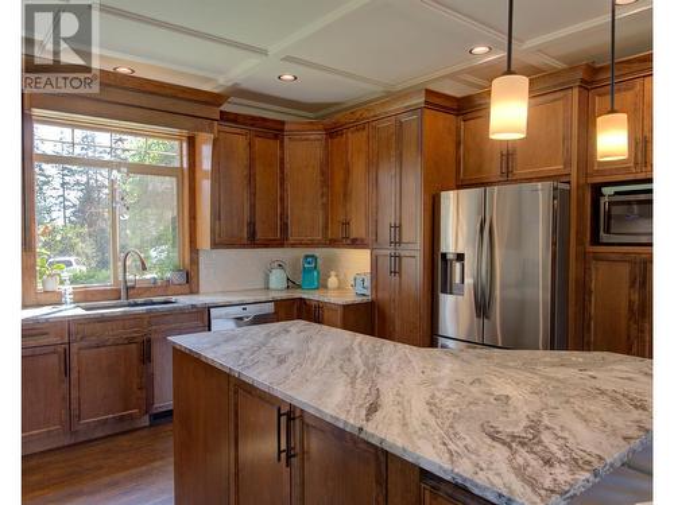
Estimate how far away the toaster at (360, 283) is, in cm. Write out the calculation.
Edges: (362, 272), (362, 296)
Real size ≈ 22.5 cm
Apparent size = 296 - 272 = 24 px
Focal length ≈ 450 px
Depth = focal length × real size / apparent size = 450 × 22.5 / 24 = 421.9 cm
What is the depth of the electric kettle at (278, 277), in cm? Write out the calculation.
Edges: (277, 260), (277, 290)
Real size ≈ 31.6 cm
Apparent size = 290 - 260 = 30 px
Depth = focal length × real size / apparent size = 450 × 31.6 / 30 = 474.0 cm
